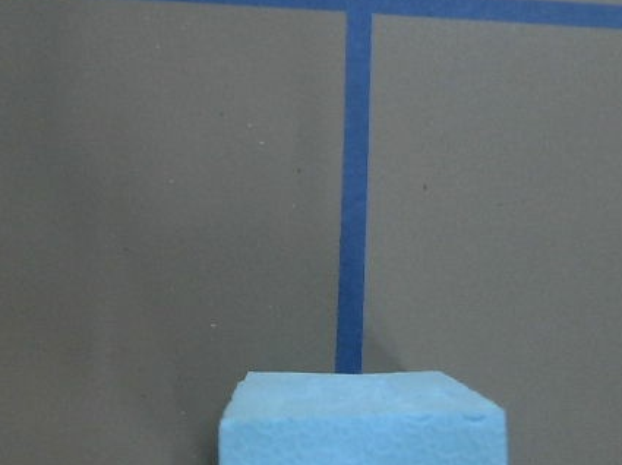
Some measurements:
Farther one, the spot at pixel x=425, y=148 or the spot at pixel x=281, y=456? Answer in a sentence.
Answer:
The spot at pixel x=425, y=148 is further away.
I want to know how far the spot at pixel x=262, y=16 is from the camera. Tell me briefly.
Answer:
26.7cm or so.
Find the distance between the spot at pixel x=349, y=261 and the camera. Tell me briefly.
Answer:
Close to 26.3cm.
Report the point-to-point distance between the spot at pixel x=349, y=261 and the spot at pixel x=204, y=18. Tell me briefly.
Answer:
approx 11.0cm
What's the spatial distance between the spot at pixel x=262, y=16 and the spot at pixel x=425, y=148? Tell me briefly.
Answer:
About 8.2cm, straight-line.
Let me know the depth of the spot at pixel x=204, y=18. Tell me briefly.
Answer:
About 26.6cm.
